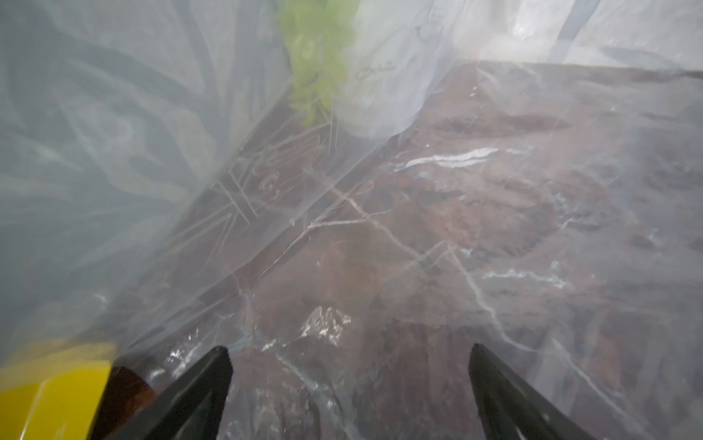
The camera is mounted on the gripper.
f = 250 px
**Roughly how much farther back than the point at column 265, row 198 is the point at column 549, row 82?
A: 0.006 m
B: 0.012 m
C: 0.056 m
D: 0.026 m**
C

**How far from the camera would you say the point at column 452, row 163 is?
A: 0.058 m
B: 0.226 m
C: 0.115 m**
B

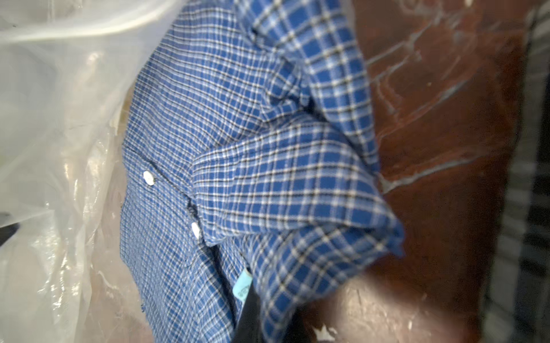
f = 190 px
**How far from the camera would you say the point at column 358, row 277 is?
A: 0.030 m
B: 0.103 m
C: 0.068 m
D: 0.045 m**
B

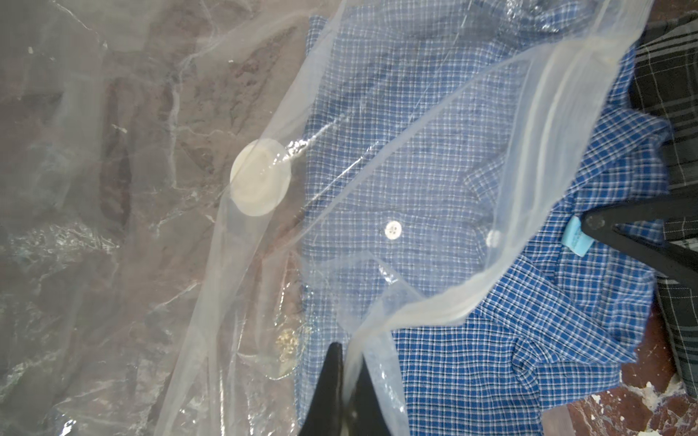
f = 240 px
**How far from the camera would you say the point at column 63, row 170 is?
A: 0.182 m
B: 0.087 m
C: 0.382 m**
A

